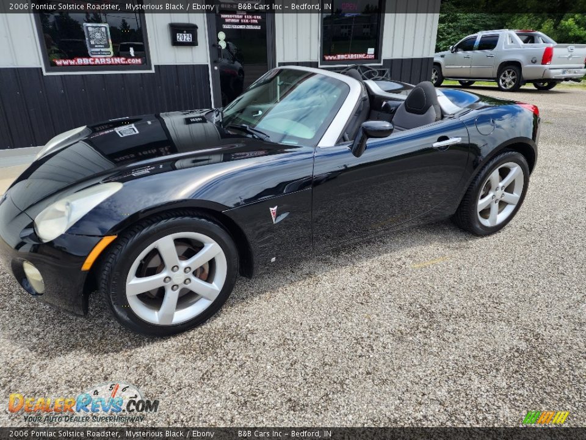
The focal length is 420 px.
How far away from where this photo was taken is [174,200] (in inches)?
83.2

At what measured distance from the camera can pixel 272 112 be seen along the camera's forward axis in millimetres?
3012

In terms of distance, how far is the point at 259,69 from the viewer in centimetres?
698

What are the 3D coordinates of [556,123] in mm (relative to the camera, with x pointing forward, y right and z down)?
(8445, 5354, -1954)

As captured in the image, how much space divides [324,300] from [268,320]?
1.34 feet

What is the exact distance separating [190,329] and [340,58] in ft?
21.5

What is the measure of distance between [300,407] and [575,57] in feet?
47.5

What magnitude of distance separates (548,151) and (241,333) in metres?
6.09

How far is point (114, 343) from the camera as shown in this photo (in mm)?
2291

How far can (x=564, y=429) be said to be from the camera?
1.82 metres

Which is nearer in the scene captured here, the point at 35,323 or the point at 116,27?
the point at 35,323

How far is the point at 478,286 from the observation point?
288cm

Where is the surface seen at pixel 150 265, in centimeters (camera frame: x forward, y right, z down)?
(220, -75, 24)

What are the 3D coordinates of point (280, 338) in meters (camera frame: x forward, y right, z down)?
(2.36, -0.07, 0.67)

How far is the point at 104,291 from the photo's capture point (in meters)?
2.07

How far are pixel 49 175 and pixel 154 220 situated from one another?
2.94 feet

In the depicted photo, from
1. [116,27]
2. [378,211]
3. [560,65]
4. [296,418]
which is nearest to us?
[296,418]

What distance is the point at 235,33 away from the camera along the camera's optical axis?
6.56 metres

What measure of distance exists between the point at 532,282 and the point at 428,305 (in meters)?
0.87

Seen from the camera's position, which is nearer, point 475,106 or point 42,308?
point 42,308

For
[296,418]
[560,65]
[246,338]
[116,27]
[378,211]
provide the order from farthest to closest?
[560,65]
[116,27]
[378,211]
[246,338]
[296,418]

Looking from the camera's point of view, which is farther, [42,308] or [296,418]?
[42,308]

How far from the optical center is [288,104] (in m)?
3.02
